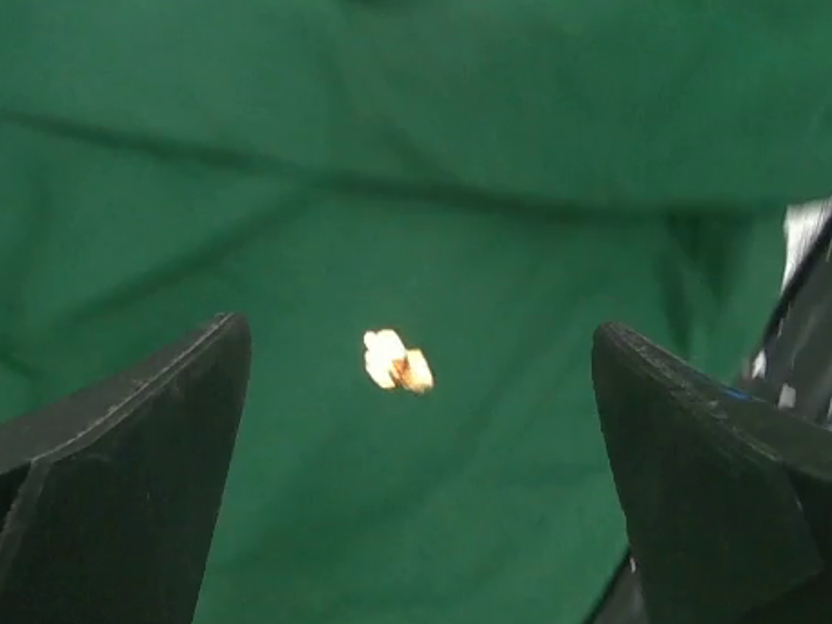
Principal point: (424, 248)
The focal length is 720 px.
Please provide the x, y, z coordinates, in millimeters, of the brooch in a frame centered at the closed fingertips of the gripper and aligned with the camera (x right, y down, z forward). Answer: [-10, 31, 163]
